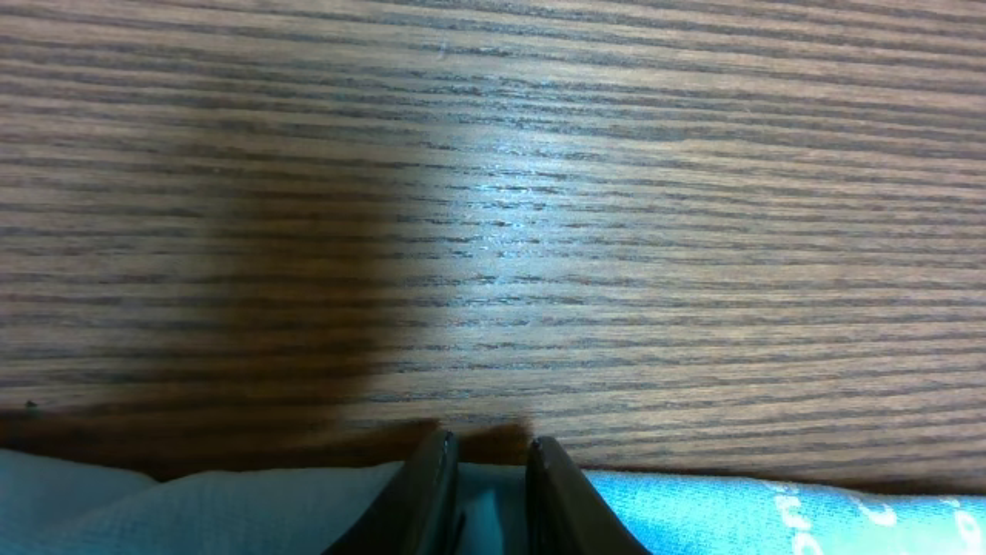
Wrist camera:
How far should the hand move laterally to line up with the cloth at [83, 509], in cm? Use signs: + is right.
-6.6
